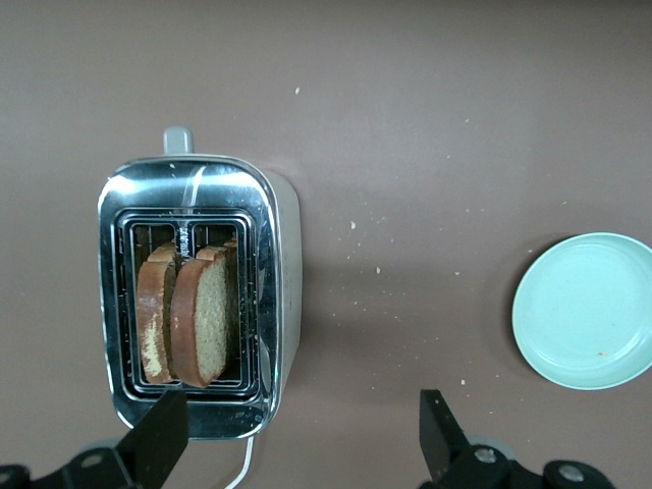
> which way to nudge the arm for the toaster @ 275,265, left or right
Left.
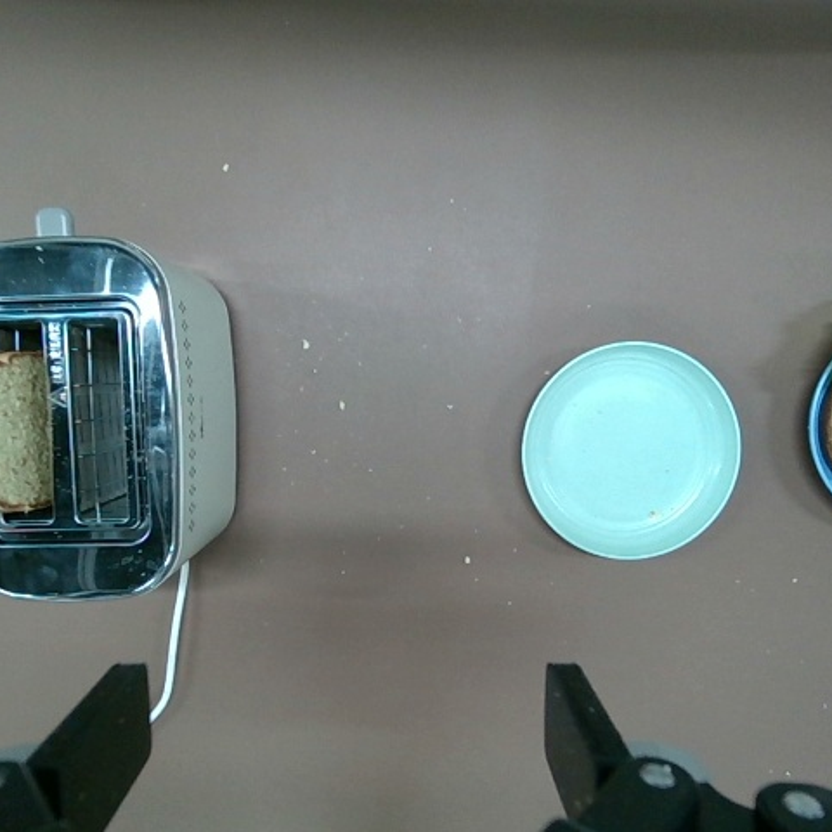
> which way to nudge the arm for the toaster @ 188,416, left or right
Left.
